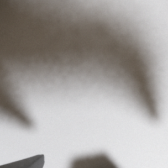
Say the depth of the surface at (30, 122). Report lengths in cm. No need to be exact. 14 centimetres.
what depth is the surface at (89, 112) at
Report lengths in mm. 140 millimetres.
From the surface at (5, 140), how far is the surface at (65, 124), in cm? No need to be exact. 4 centimetres.
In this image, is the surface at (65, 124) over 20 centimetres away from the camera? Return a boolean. False
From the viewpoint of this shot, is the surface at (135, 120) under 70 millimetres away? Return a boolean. False
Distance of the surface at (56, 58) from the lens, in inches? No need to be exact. 5 inches.
